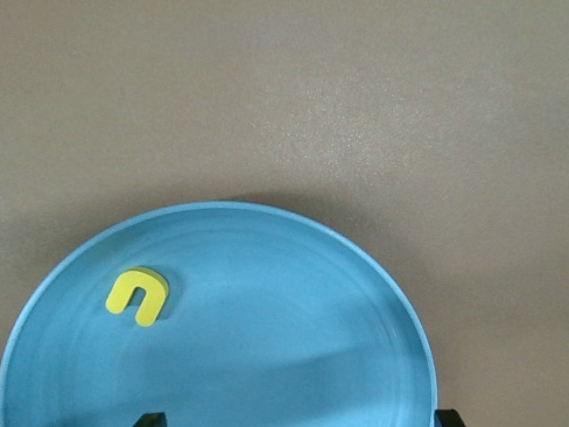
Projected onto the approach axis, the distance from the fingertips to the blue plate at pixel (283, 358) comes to 6 cm.
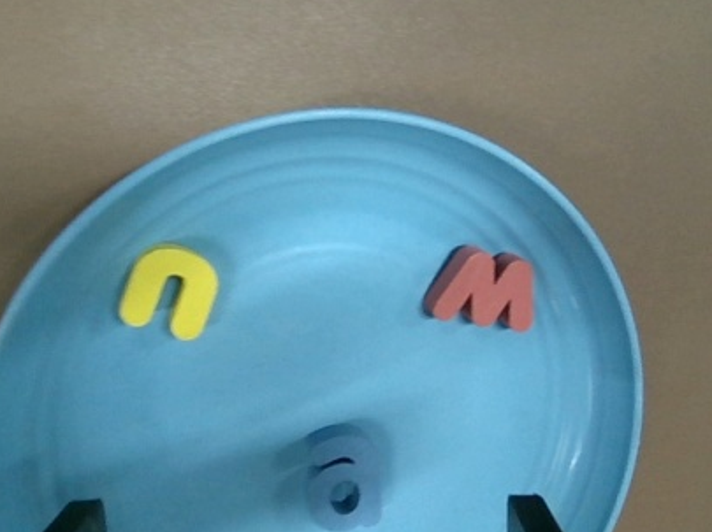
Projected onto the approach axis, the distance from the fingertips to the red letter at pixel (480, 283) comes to 5 cm.
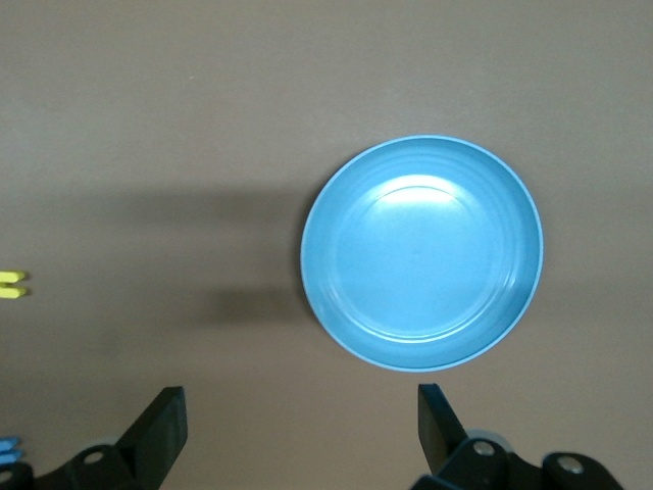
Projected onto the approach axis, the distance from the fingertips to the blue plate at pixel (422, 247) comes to 18 cm.
